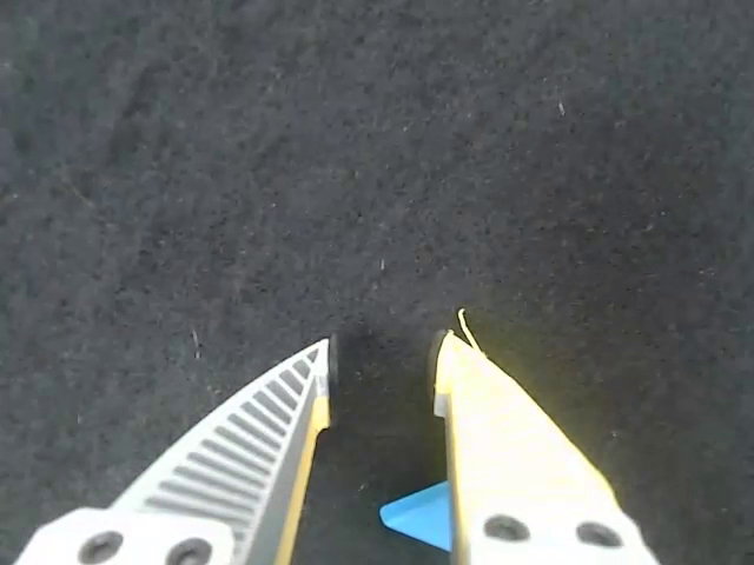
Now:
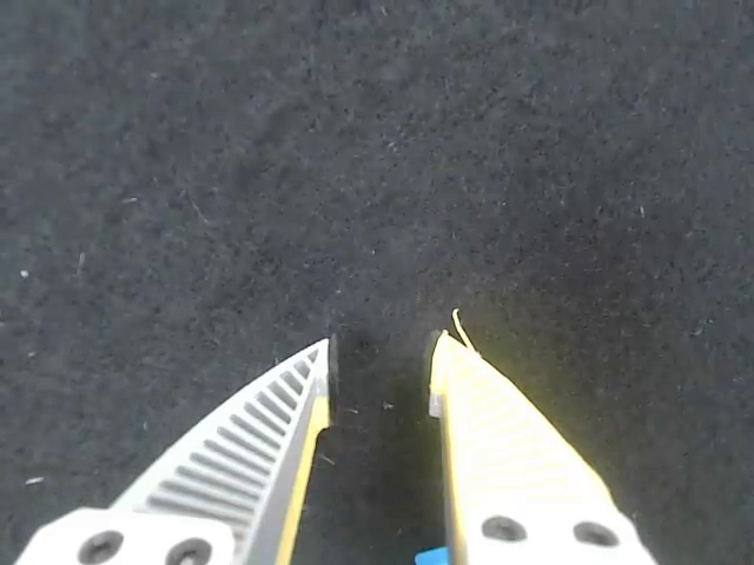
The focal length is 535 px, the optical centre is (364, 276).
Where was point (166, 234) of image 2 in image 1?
[56, 225]
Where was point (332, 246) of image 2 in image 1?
[230, 207]
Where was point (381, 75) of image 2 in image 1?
[243, 17]
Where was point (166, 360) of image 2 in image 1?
[85, 352]
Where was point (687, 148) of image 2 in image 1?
[600, 29]
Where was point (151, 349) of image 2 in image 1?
[67, 343]
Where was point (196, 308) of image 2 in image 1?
[103, 295]
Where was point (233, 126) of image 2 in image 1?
[99, 101]
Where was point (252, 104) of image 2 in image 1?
[114, 74]
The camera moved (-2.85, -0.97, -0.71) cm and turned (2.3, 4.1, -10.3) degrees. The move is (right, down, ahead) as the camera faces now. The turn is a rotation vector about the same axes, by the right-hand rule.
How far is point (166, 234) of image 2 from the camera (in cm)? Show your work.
Match in image 1: (56, 225)
Lens distortion: small
Without the rotation = (56, 225) rotated by (-2.3, -4.1, 10.3) degrees = (18, 185)
Parallax in x = 18 − 166 = -148 px
Pixels from centre = 18 − 364 = -346 px
Depth = (focal length × move right − pixels from centre × move ahead) / parallax = (535 × (-2.85) − (-346) × (-0.71)) / (-148) = (-1524.75 − 245.66) / (-148) = -1770.41 / (-148) = 12.0 cm
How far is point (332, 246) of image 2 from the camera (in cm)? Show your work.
Match in image 1: (230, 207)
Lens distortion: small
Without the rotation = (230, 207) rotated by (-2.3, -4.1, 10.3) degrees = (202, 201)
Parallax in x = 202 − 332 = -130 px
Pixels from centre = 202 − 364 = -162 px
Depth = (focal length × move right − pixels from centre × move ahead) / parallax = (535 × (-2.85) − (-162) × (-0.71)) / (-130) = (-1524.75 − 115.02) / (-130) = -1639.77 / (-130) = 12.6 cm
